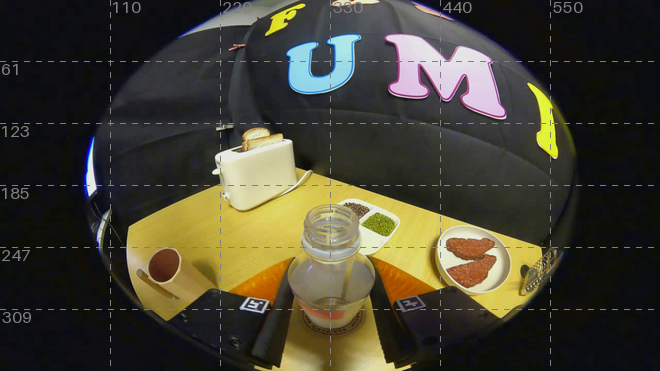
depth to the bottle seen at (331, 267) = 9.3cm.
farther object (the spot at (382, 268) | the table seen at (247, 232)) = The table seen at (247, 232).
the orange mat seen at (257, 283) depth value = 9.1cm.
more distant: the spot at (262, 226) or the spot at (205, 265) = The spot at (262, 226).
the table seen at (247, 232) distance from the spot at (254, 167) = 17.2cm.
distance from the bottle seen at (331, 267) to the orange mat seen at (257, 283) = 5.5cm.
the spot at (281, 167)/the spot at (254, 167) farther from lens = The spot at (281, 167).
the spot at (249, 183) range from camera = 36.7cm.
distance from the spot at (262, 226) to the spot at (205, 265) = 16.4cm.
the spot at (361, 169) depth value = 51.1cm.
